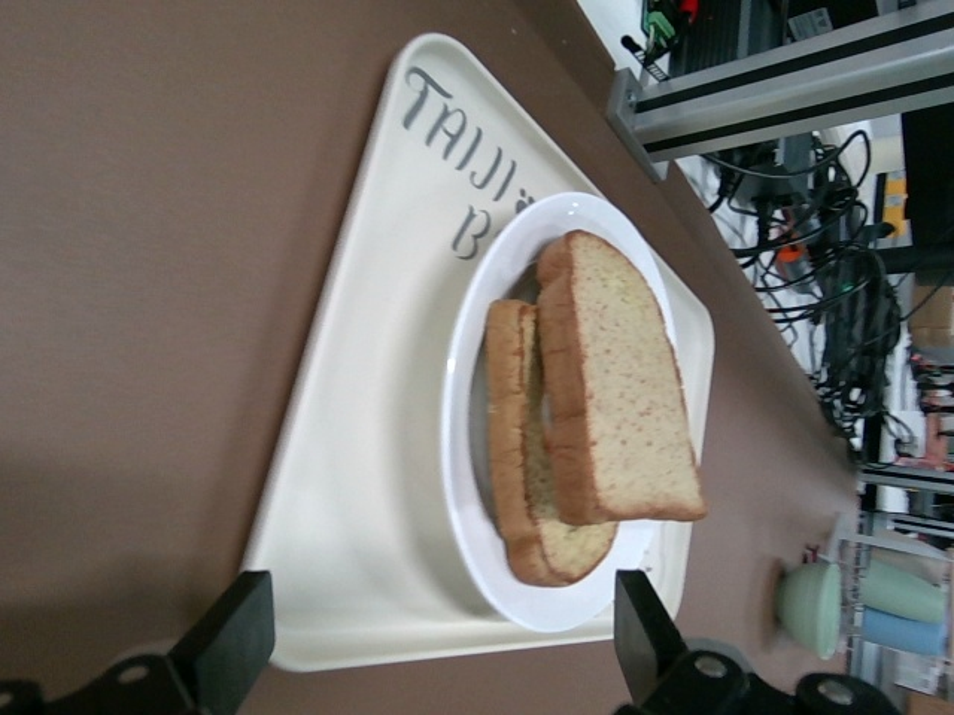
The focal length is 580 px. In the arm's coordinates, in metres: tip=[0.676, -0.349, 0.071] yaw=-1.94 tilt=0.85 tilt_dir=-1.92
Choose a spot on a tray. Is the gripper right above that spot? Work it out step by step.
Tray: pixel (351, 449)
Going straight down, the gripper lands at: (304, 525)
Gap right in the picture ≈ 0.024 m
Gap up in the picture ≈ 0.024 m
Picture right, in the arm's axes = (cos(yaw), sin(yaw)) = (cos(-1.94), sin(-1.94)) = (-0.361, -0.933)
Picture up, in the arm's axes = (-sin(yaw), cos(yaw)) = (0.933, -0.361)
Move = gap right · picture right + gap up · picture up = 0.024 · (-0.361, -0.933) + 0.024 · (0.933, -0.361) = (0.014, -0.031) m
Target = tip + move = (0.676, -0.349) + (0.014, -0.031) = (0.690, -0.380) m
Length of the move = √(0.014² + (-0.031)²) = 0.034 m
Lined up (within 0.02 m)? 0.034 ≥ 0.02, so no
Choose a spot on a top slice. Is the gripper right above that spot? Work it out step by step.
Top slice: pixel (619, 389)
Going straight down, the gripper lands at: (304, 525)
Gap right in the picture ≈ 0.130 m
Gap up in the picture ≈ 0.042 m
Picture right, in the arm's axes = (cos(yaw), sin(yaw)) = (cos(-1.94), sin(-1.94)) = (-0.361, -0.933)
Picture up, in the arm's axes = (-sin(yaw), cos(yaw)) = (0.933, -0.361)
Move = gap right · picture right + gap up · picture up = 0.130 · (-0.361, -0.933) + 0.042 · (0.933, -0.361) = (-0.008, -0.136) m
Target = tip + move = (0.676, -0.349) + (-0.008, -0.136) = (0.668, -0.485) m
Length of the move = √((-0.008)² + (-0.136)²) = 0.136 m
Lined up (within 0.02 m)? 0.136 ≥ 0.02, so no
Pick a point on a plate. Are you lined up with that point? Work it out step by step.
Plate: pixel (465, 449)
Going straight down, the gripper lands at: (304, 525)
Gap right in the picture ≈ 0.086 m
Gap up in the picture ≈ 0.014 m
Picture right, in the arm's axes = (cos(yaw), sin(yaw)) = (cos(-1.94), sin(-1.94)) = (-0.361, -0.933)
Picture up, in the arm's axes = (-sin(yaw), cos(yaw)) = (0.933, -0.361)
Move = gap right · picture right + gap up · picture up = 0.086 · (-0.361, -0.933) + 0.014 · (0.933, -0.361) = (-0.018, -0.085) m
Target = tip + move = (0.676, -0.349) + (-0.018, -0.085) = (0.658, -0.434) m
Length of the move = √((-0.018)² + (-0.085)²) = 0.087 m
Lined up (within 0.02 m)? 0.087 ≥ 0.02, so no
